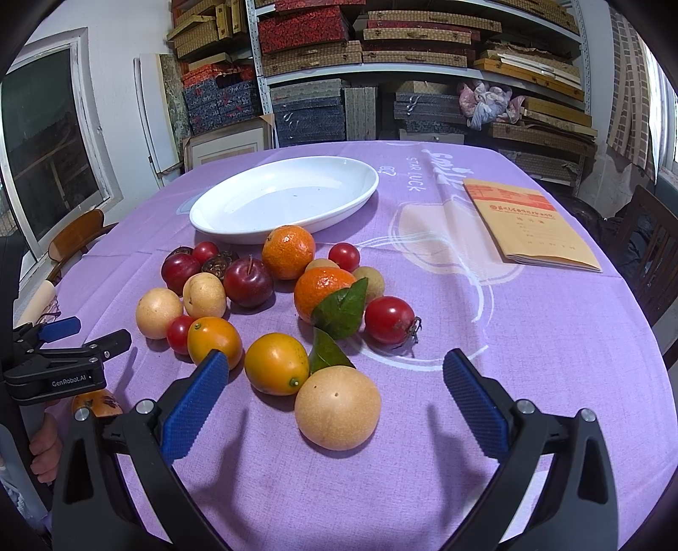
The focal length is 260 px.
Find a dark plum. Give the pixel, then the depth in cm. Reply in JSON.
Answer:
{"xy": [248, 282], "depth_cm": 18.8}

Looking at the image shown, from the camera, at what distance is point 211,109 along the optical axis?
50.27 inches

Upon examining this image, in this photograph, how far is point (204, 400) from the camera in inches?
3.14

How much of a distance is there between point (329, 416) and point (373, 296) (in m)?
0.10

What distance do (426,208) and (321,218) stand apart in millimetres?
148

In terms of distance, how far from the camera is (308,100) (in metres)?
1.16

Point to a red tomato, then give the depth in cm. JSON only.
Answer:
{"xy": [389, 319], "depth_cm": 15.5}

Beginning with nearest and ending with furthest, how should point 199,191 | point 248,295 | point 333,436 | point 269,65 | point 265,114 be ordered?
1. point 333,436
2. point 248,295
3. point 199,191
4. point 269,65
5. point 265,114

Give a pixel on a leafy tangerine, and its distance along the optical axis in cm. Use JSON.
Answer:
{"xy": [322, 288], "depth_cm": 16.2}

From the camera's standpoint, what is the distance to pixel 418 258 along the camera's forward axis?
0.24 m

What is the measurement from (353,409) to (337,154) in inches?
22.40

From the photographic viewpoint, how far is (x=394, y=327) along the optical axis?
15.4 centimetres

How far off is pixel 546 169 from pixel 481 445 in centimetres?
156.7

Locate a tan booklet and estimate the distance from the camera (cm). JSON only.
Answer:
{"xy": [526, 225], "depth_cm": 25.5}

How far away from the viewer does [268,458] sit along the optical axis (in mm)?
117

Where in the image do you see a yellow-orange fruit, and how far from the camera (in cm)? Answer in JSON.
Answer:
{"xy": [276, 363], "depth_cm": 13.1}

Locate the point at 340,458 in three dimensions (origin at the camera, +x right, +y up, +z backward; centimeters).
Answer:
(0.3, -9.7, -11.6)

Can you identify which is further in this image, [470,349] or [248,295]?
[248,295]

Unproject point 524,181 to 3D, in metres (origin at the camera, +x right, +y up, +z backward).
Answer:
(0.374, 0.193, -0.388)

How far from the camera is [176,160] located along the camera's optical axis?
1346mm

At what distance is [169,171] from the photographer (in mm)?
1318

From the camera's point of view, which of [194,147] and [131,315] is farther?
[194,147]

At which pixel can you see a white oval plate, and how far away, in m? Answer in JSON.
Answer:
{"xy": [360, 199], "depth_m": 0.263}
